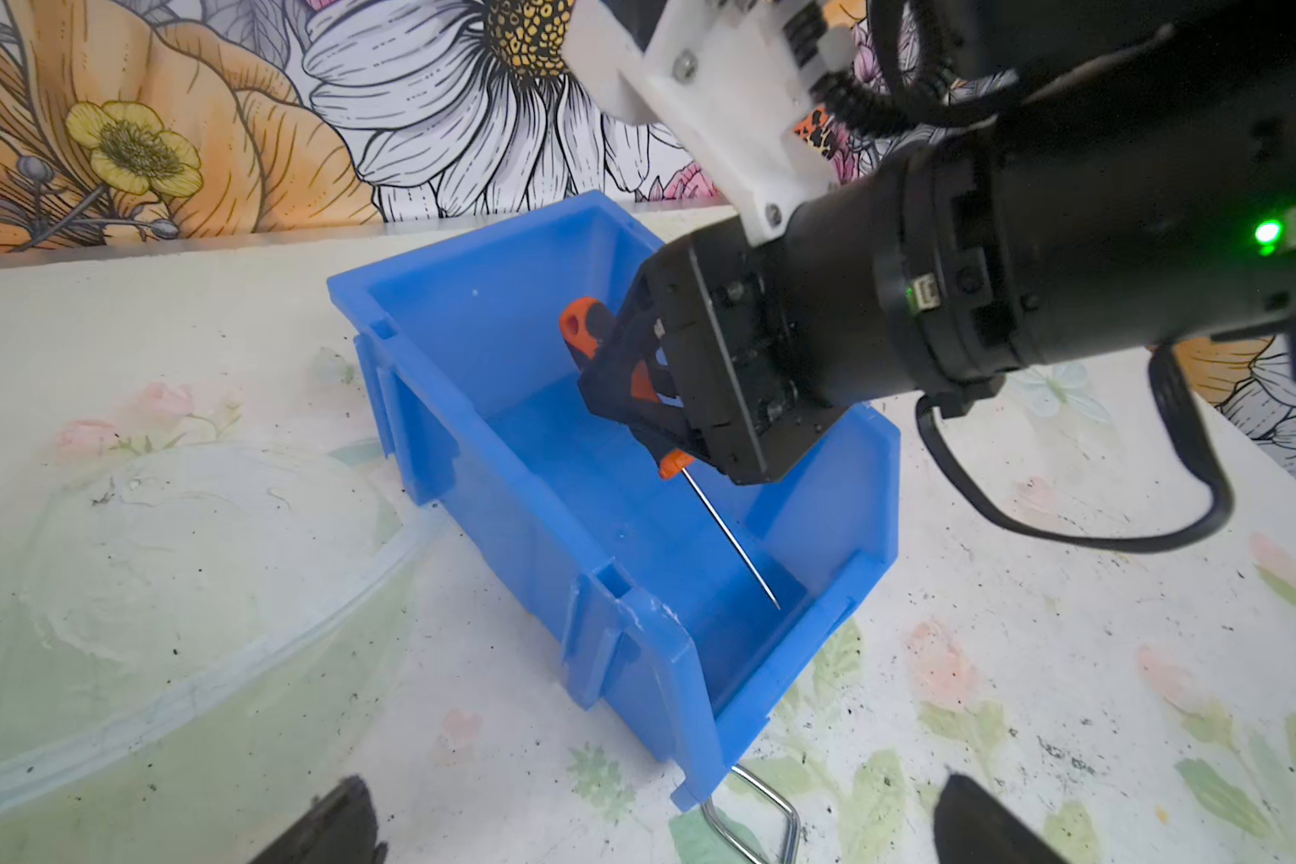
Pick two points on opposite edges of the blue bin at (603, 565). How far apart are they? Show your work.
True span ≈ 24.2 cm
Edge pixels: (427, 248), (818, 649)
Span in pixels = √((818 - 427)² + (649 - 248)²) = 560 px
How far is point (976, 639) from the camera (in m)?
0.34
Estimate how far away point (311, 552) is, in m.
0.28
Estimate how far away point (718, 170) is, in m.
0.15
